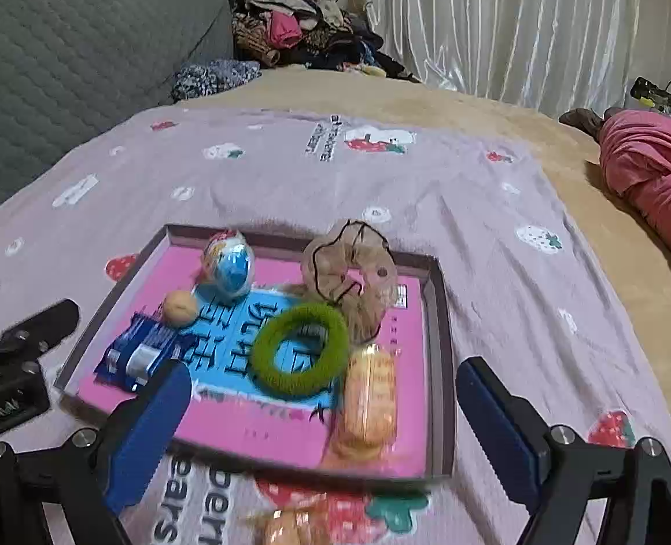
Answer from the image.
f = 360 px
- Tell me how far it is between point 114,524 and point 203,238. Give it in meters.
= 0.363
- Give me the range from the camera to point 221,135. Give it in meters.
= 0.641
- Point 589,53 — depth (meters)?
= 1.790
